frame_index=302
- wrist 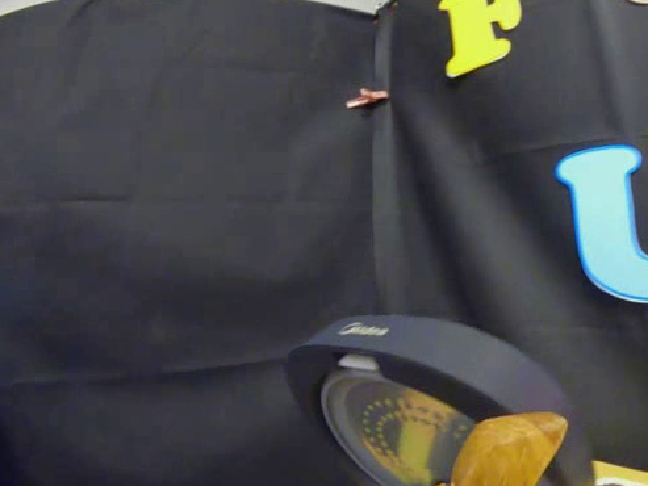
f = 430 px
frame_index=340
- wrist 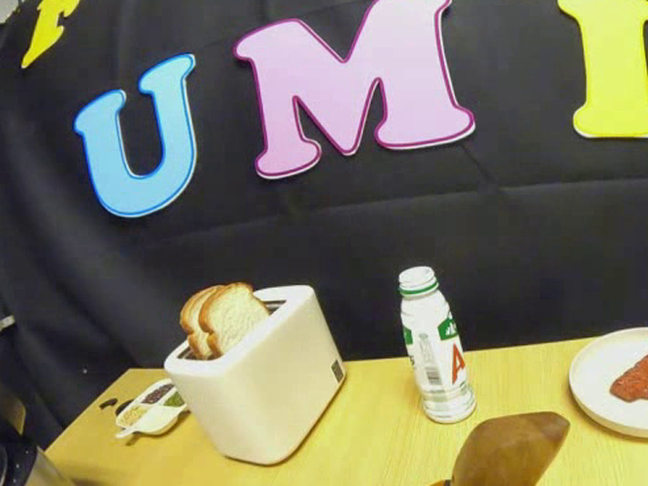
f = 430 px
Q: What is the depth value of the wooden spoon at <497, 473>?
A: 0.091 m
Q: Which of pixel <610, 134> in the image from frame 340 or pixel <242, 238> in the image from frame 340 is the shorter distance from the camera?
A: pixel <610, 134> in the image from frame 340
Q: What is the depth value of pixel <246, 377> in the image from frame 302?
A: 1.058 m
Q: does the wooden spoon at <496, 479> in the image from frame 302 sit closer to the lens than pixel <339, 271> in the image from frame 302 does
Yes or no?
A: yes
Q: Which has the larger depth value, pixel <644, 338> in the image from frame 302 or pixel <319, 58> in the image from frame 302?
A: pixel <319, 58> in the image from frame 302
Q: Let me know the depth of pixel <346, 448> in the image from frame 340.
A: 0.447 m
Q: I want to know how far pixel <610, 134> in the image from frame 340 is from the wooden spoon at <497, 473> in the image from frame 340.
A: 0.639 m
